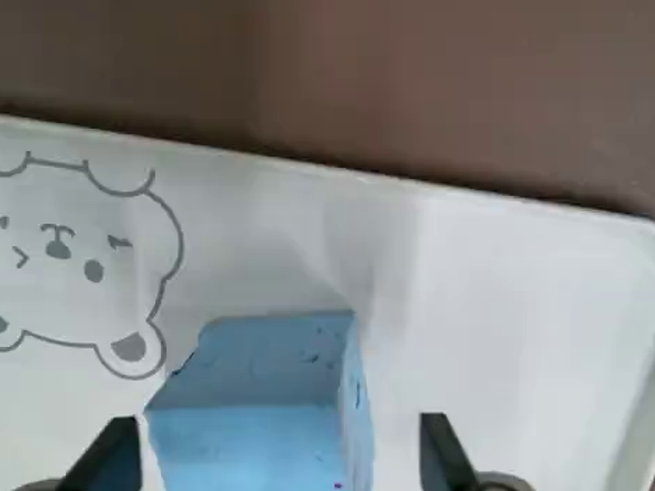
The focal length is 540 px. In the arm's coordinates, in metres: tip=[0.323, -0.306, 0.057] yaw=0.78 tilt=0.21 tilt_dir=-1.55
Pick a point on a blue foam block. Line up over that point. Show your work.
Blue foam block: pixel (263, 425)
Going straight down, the gripper lands at: (284, 427)
Offset right in the picture ≈ -0.004 m
Offset up in the picture ≈ 0.006 m
Picture right, in the arm's axes = (cos(yaw), sin(yaw)) = (cos(0.78), sin(0.78)) = (0.711, 0.703)
Picture up, in the arm's axes = (-sin(yaw), cos(yaw)) = (-0.703, 0.711)
Move = offset right × picture right + offset up × picture up = -0.004 × (0.711, 0.703) + 0.006 × (-0.703, 0.711) = (-0.007, 0.001) m
Target = tip + move = (0.323, -0.306) + (-0.007, 0.001) = (0.316, -0.305) m
Distance to move = √((-0.007)² + 0.001²) = 0.007 m
Lined up before moving (within 0.02 m)? 0.007 < 0.02, so yes
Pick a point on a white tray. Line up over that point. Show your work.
White tray: pixel (524, 307)
Going straight down, the gripper lands at: (284, 427)
Offset right in the picture ≈ 0.076 m
Offset up in the picture ≈ 0.017 m
Picture right, in the arm's axes = (cos(yaw), sin(yaw)) = (cos(0.78), sin(0.78)) = (0.711, 0.703)
Picture up, in the arm's axes = (-sin(yaw), cos(yaw)) = (-0.703, 0.711)
Move = offset right × picture right + offset up × picture up = 0.076 × (0.711, 0.703) + 0.017 × (-0.703, 0.711) = (0.042, 0.066) m
Target = tip + move = (0.323, -0.306) + (0.042, 0.066) = (0.365, -0.240) m
Distance to move = √(0.042² + 0.066²) = 0.078 m
Lined up before moving (within 0.02 m)? 0.078 ≥ 0.02, so no
